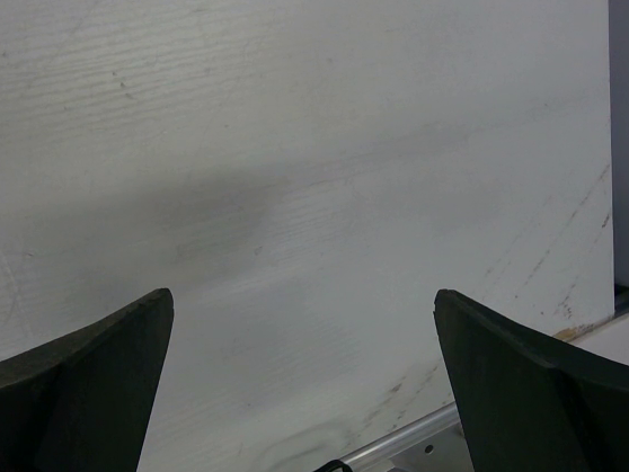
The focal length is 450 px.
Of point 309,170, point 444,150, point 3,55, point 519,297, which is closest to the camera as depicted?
point 3,55

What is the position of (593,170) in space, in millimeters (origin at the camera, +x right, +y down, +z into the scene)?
(195, -46, 308)

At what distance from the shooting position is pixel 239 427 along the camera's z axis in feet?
0.80

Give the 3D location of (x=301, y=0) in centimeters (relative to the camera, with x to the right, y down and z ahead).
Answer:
(-0.6, -11.4, 21.3)

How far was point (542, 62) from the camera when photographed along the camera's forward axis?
27.4 centimetres

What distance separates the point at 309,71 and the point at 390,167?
0.07m

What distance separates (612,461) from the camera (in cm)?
6.5

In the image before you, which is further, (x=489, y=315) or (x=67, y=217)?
(x=67, y=217)

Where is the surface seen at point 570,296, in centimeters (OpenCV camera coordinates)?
(18.8, 4.5, 32.3)

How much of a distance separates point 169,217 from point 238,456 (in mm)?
141

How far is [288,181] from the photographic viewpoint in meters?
0.23

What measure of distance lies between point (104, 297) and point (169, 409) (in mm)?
69

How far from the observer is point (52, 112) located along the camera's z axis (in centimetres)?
18.5

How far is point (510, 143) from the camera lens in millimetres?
276

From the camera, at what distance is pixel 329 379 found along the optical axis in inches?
10.23

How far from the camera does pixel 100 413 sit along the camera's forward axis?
96mm

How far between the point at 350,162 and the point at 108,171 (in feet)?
0.39

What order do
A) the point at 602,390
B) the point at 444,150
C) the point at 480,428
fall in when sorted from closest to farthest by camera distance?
the point at 602,390 → the point at 480,428 → the point at 444,150

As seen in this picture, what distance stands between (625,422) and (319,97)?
195 mm

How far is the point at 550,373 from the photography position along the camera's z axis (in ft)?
0.26

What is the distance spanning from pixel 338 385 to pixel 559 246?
0.601 feet

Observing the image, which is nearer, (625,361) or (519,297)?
(519,297)
